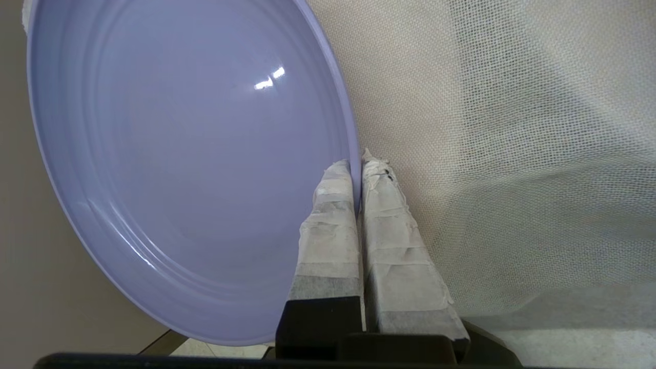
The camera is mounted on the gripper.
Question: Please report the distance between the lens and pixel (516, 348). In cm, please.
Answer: 61 cm

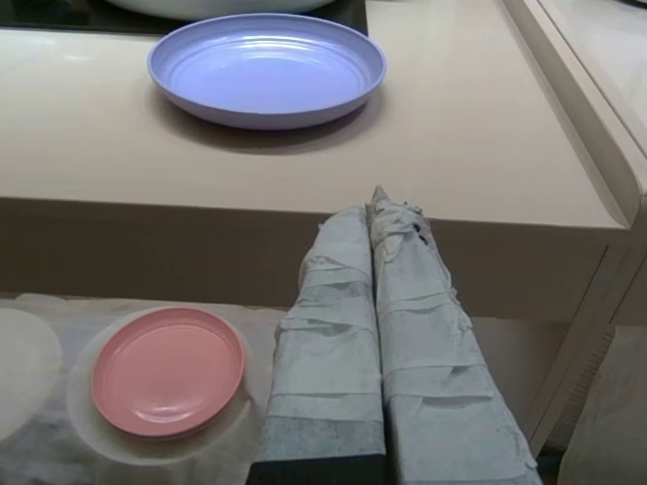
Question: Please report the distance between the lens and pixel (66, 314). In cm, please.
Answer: 84 cm

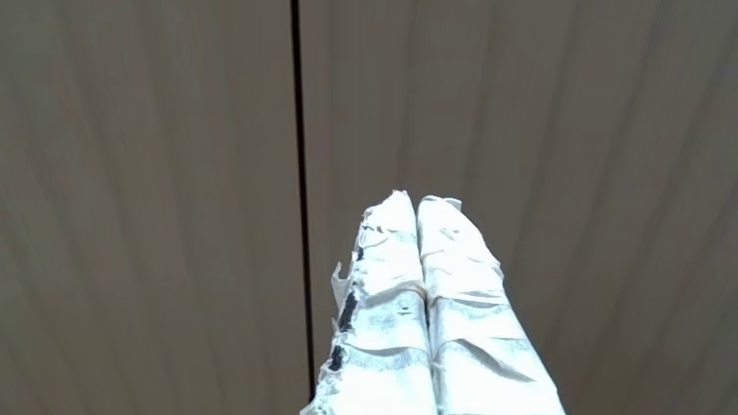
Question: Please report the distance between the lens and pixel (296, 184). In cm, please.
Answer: 41 cm

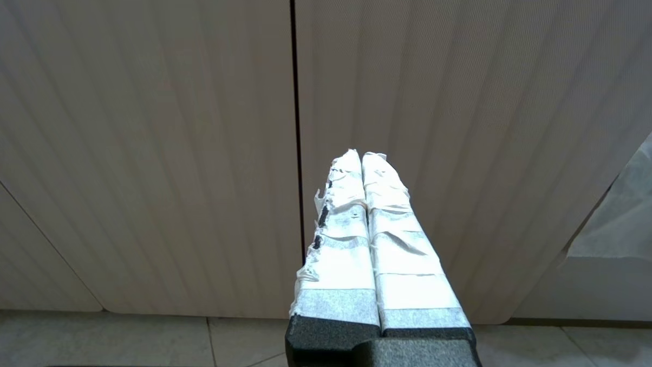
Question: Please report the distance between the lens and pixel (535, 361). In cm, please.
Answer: 70 cm

